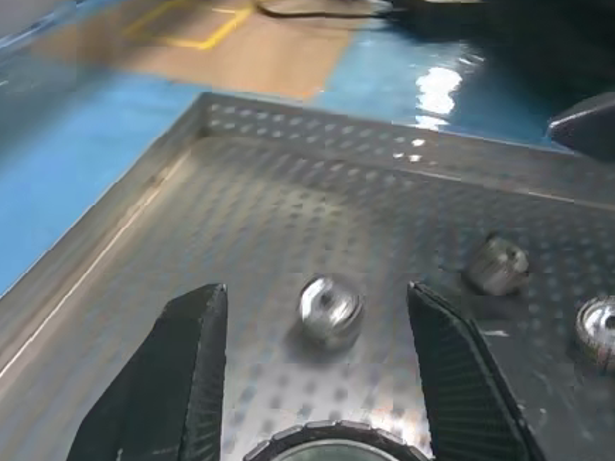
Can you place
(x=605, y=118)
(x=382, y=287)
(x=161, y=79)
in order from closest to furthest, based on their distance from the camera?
(x=605, y=118), (x=382, y=287), (x=161, y=79)

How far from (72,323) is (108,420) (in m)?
0.259

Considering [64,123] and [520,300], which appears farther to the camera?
[64,123]

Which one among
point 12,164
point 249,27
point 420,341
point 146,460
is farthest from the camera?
point 249,27

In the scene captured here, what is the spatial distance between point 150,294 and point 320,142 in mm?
223

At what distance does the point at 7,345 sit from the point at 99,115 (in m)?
0.293

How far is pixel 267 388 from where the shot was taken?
10.90 inches

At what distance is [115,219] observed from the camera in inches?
14.38

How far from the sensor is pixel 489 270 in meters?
0.358

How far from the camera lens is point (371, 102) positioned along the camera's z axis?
1.884 ft

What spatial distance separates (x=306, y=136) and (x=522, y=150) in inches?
6.90

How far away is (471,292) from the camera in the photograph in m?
0.358

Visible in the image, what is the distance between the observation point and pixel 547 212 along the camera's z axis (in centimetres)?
43.6

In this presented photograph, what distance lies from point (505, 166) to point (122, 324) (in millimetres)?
327

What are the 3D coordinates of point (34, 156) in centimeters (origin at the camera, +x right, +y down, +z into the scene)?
(-22.1, -6.1, 43.5)

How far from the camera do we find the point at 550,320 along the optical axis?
0.341 m

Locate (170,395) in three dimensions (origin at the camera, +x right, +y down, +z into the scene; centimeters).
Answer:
(-1.7, 2.0, 6.7)

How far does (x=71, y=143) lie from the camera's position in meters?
0.458

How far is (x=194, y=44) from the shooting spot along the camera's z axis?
67.6 cm

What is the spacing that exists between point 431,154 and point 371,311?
0.628 feet

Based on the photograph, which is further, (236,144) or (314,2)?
(314,2)

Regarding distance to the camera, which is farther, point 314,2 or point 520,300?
point 314,2

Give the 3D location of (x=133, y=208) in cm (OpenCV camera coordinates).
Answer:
(-12.3, -1.5, 38.6)
